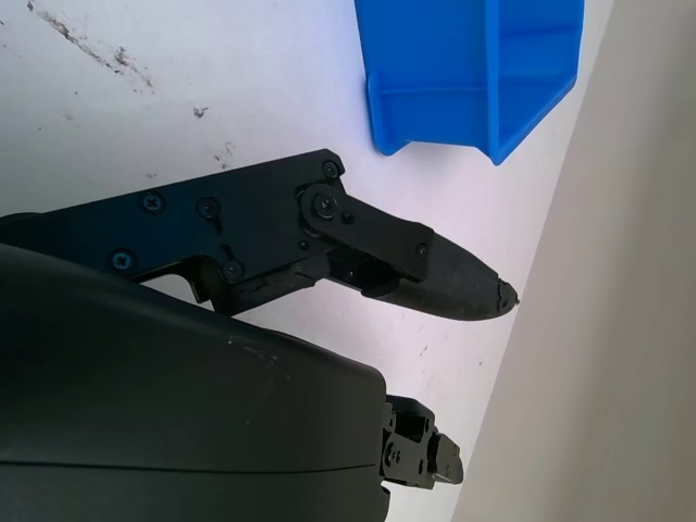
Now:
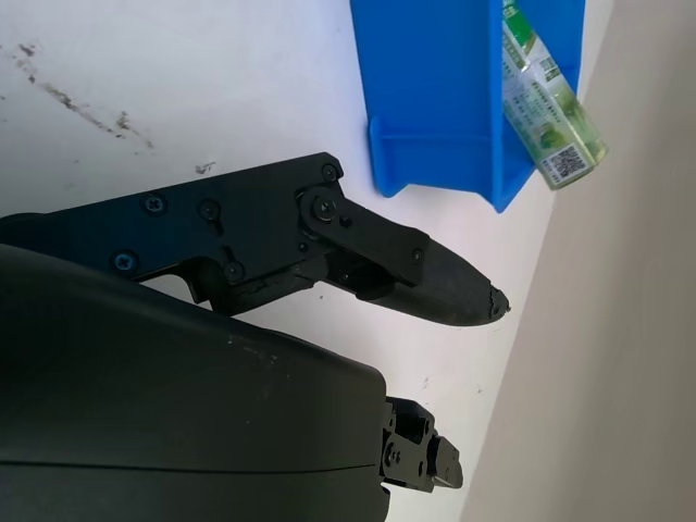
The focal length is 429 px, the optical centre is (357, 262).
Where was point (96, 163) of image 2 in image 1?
[96, 98]
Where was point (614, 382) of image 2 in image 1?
[614, 354]
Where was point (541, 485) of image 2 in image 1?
[539, 454]
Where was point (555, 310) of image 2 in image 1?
[556, 284]
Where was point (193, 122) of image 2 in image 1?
[191, 64]
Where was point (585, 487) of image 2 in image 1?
[583, 456]
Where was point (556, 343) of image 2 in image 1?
[556, 316]
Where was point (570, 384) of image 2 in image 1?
[570, 356]
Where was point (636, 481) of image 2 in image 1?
[633, 450]
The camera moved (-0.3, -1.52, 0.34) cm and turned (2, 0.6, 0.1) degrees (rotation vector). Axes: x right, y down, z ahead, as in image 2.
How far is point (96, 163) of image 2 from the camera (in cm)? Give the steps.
Same point in image 1: (96, 98)
Lens distortion: small
Without the rotation = (96, 98) rotated by (-2, -0.6, -0.1) degrees = (93, 114)
Parallax in y = 114 - 163 = -49 px
Pixels from centre = 114 - 262 = -148 px
Depth = (focal length × move down - pixels from centre × move ahead) / parallax = (429 × (-1.52) - (-148) × 0.34) / (-49) = (-652.08 - (-50.32)) / (-49) = -601.76 / (-49) = 12.3 cm
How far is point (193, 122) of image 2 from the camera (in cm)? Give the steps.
Same point in image 1: (191, 64)
Lens distortion: small
Without the rotation = (191, 64) rotated by (-2, -0.6, -0.1) degrees = (188, 81)
Parallax in y = 81 - 122 = -41 px
Pixels from centre = 81 - 262 = -181 px
Depth = (focal length × move down - pixels from centre × move ahead) / parallax = (429 × (-1.52) - (-181) × 0.34) / (-41) = (-652.08 - (-61.54)) / (-41) = -590.54 / (-41) = 14.4 cm
